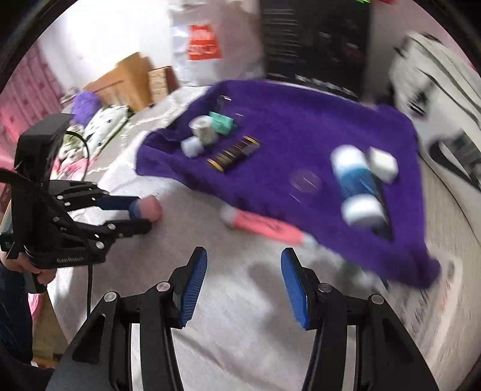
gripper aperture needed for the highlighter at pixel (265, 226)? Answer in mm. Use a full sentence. The physical width of the highlighter at pixel (265, 226) comes out to 16 mm.
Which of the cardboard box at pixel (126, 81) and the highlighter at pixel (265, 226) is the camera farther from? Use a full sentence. Of the cardboard box at pixel (126, 81) and the highlighter at pixel (265, 226), the more remote from the camera is the cardboard box.
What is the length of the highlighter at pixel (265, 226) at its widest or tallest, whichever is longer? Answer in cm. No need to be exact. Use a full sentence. Along its longest axis, the highlighter at pixel (265, 226) measures 8 cm.
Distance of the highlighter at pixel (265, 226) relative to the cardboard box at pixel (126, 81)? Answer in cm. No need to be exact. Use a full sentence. The direct distance between the cardboard box at pixel (126, 81) and the highlighter at pixel (265, 226) works out to 96 cm.
